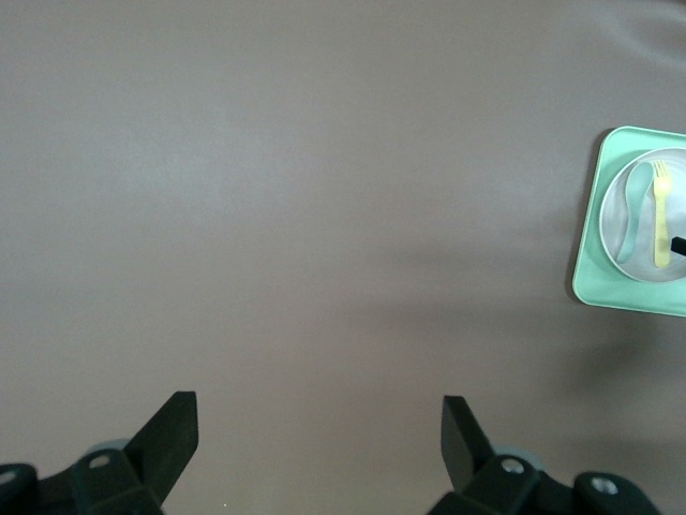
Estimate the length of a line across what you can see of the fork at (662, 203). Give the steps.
True span ≈ 15.9 cm
Edge pixels: (662, 161), (662, 267)
Span in the image = 267 − 161 = 106 px
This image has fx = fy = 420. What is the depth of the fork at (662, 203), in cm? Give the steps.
Distance from the camera = focal length × true span / span in the image = 420 × 15.9 / 106 = 63.0 cm
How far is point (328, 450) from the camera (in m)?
0.645
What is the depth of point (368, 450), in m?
0.648
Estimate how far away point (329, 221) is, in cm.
60.4
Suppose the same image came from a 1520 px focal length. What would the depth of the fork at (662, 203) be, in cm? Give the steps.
Distance from the camera = focal length × true span / span in the image = 1520 × 15.9 / 106 = 228.0 cm
